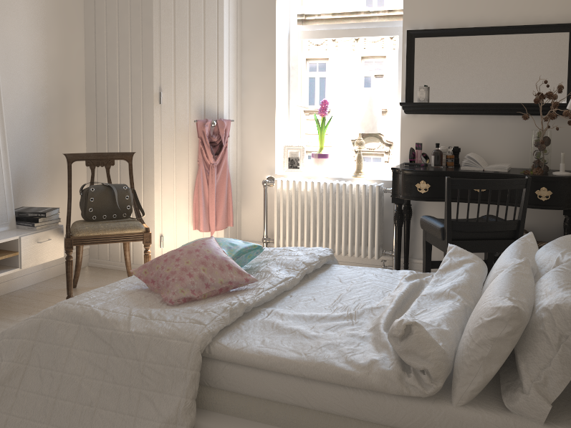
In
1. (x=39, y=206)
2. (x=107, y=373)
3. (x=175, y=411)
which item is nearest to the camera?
(x=175, y=411)

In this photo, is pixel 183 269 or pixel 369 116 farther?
pixel 369 116

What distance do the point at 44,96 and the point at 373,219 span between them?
7.94 feet

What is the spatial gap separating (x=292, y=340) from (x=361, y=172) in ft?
8.81

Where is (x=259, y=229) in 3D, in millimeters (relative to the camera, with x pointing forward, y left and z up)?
(4932, 201, -119)

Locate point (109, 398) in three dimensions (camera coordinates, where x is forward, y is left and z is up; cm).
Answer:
(207, 56, -58)

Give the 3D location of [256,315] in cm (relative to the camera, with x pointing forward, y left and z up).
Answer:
(227, 10, -35)

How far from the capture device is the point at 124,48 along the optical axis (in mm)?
4404

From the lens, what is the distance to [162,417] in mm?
1942

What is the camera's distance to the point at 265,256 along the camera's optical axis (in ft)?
9.77

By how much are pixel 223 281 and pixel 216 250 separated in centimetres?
15

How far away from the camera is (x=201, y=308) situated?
2194 mm

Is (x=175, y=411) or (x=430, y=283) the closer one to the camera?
(x=175, y=411)

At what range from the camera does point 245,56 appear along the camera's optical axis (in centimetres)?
475

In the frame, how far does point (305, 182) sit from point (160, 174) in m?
1.04

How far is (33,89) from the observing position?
13.5 feet

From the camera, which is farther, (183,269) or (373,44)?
(373,44)

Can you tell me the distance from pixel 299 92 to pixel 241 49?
57 centimetres

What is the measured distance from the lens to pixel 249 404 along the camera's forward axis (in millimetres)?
1980

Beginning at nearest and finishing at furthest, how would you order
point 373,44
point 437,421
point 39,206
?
point 437,421
point 39,206
point 373,44

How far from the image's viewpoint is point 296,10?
4822 mm

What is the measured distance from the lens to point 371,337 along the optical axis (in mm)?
2063

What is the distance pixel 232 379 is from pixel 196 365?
124mm
